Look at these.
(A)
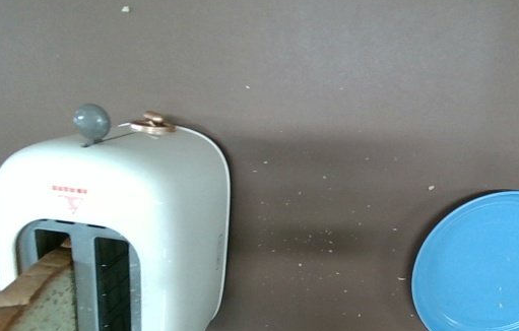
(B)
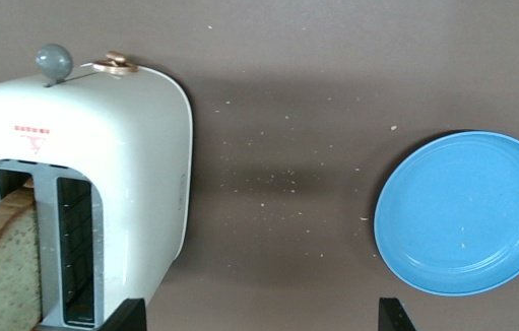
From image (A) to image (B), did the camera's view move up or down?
down

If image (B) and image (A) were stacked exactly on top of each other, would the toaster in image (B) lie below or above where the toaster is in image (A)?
above

